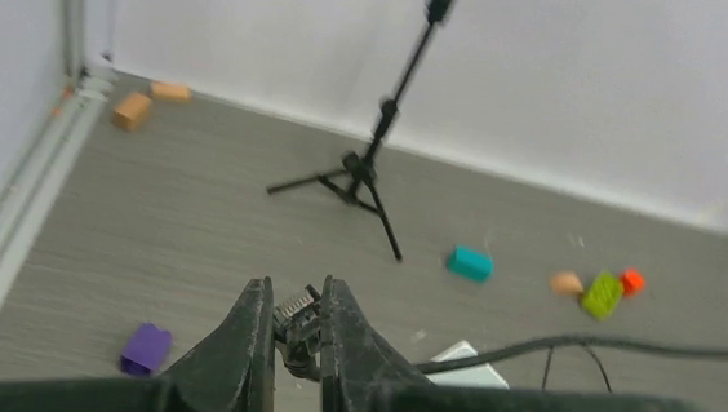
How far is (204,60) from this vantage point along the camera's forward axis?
2.557 ft

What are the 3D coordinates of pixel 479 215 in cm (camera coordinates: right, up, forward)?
(16.2, -1.4, 82.2)

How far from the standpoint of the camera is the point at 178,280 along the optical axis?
22.40 inches

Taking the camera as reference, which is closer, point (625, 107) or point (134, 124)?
point (134, 124)

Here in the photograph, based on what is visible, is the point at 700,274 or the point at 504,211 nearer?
the point at 504,211

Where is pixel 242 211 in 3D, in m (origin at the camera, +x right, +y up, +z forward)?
(-0.149, -0.006, 0.668)

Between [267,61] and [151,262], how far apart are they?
13.75 inches

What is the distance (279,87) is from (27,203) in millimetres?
381

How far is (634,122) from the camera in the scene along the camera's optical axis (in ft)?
2.879

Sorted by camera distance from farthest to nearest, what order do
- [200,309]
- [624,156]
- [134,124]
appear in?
[624,156]
[134,124]
[200,309]

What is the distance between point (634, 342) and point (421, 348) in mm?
308

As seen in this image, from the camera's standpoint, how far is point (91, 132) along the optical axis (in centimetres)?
66.8

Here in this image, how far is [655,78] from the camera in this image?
82.5cm

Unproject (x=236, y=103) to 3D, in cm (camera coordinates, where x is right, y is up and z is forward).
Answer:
(-18.7, 14.8, 80.4)

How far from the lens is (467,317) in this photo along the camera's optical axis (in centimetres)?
67.9

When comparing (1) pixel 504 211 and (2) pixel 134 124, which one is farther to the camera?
(1) pixel 504 211

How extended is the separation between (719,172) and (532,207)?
32.2 centimetres

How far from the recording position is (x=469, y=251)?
71.7 cm

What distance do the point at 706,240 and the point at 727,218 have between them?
8.0 cm

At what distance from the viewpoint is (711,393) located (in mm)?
739

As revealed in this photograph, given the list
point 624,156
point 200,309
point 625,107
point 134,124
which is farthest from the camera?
point 624,156

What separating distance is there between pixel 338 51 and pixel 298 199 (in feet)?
0.721

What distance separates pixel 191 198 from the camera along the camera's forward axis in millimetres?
652
